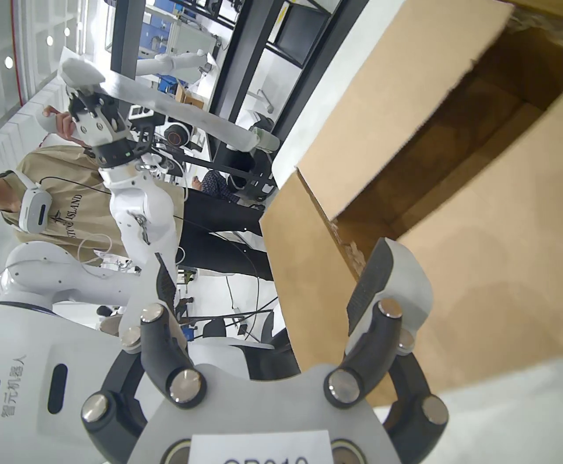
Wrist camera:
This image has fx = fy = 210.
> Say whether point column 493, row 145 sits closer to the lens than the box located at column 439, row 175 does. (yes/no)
Yes.
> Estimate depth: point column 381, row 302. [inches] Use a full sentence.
From the lens, point column 381, row 302 is about 3.0 in away.
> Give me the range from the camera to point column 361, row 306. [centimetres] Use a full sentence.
From the viewpoint of this photo, point column 361, row 306 is 8.6 cm away.
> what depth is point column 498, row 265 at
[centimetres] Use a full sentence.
The camera sees point column 498, row 265 at a depth of 11.2 cm.
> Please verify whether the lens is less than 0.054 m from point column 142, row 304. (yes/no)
No.
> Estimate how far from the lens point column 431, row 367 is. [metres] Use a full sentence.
The range from the camera to point column 431, row 367 is 0.144 m.
